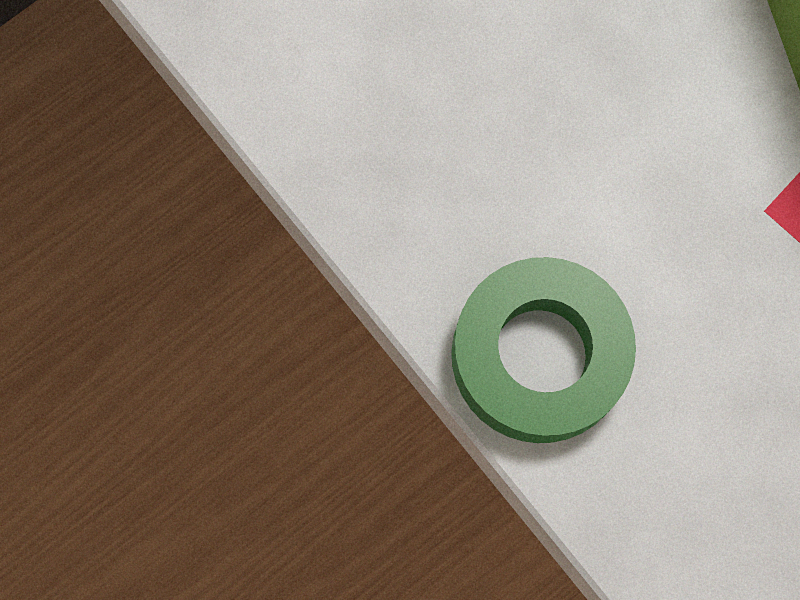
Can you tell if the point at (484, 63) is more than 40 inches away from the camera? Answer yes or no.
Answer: No.
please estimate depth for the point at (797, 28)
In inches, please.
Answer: ~26.7 inches.
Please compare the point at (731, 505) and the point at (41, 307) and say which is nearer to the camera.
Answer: The point at (731, 505).
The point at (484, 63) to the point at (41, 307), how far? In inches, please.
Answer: ~33.3 inches.
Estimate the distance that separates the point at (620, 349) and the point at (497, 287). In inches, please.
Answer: ~1.8 inches.
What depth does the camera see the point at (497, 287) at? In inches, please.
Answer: ~25.8 inches.
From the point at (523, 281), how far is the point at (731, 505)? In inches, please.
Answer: ~4.1 inches.
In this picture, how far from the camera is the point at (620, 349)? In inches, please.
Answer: ~25.7 inches.
